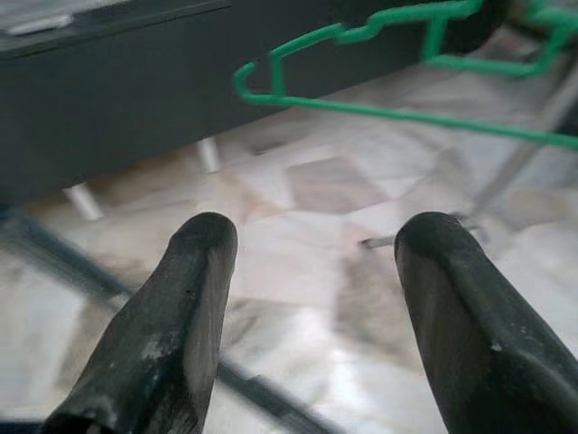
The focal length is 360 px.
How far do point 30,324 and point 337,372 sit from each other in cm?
76.9

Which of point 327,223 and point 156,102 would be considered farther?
point 327,223

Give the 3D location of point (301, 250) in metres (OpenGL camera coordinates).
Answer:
(0.027, -0.083, -1.011)

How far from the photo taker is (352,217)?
1.08 meters

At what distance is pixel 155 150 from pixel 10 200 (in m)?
0.36

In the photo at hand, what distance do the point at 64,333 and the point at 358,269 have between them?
2.477 feet

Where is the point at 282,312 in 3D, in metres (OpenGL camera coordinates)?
(-0.023, -0.228, -0.898)

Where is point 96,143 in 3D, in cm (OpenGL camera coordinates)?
(-47.3, 18.6, -86.9)

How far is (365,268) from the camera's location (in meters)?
0.97

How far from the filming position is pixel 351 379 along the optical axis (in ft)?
2.62

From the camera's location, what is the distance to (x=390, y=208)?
3.615 feet

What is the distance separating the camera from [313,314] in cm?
89.2

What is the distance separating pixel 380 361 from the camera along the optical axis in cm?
81.9

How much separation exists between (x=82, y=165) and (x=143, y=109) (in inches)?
8.08

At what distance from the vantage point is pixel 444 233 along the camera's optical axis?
3.34 inches

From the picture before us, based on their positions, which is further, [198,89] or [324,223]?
[324,223]

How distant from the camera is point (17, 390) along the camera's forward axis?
819 millimetres

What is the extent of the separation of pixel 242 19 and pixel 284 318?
2.363ft

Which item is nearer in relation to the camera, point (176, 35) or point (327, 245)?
point (176, 35)

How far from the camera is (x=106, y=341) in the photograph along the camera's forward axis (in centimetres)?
7.5

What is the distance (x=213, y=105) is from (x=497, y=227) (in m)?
0.86
